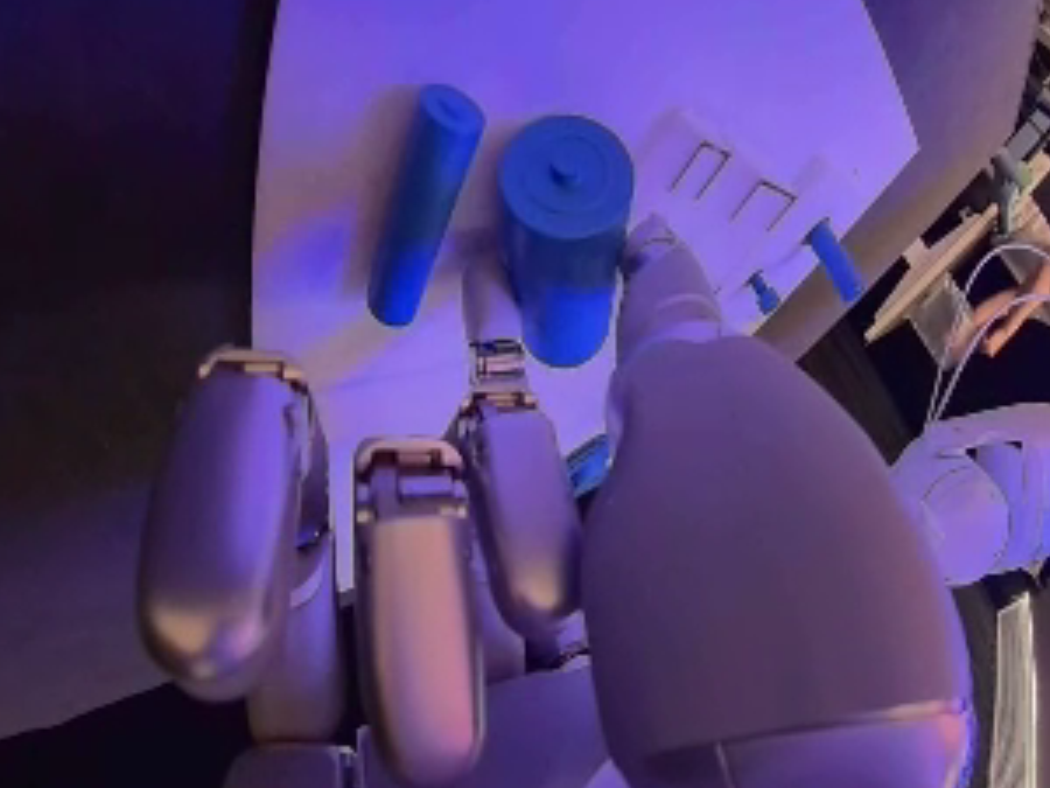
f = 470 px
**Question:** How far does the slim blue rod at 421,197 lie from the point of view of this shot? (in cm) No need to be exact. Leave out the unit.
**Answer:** 9

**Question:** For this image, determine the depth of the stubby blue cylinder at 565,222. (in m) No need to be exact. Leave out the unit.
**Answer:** 0.10

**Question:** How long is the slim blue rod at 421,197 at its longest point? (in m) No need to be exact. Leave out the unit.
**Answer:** 0.05

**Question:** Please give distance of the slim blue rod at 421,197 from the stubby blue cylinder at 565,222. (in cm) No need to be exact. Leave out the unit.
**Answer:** 3

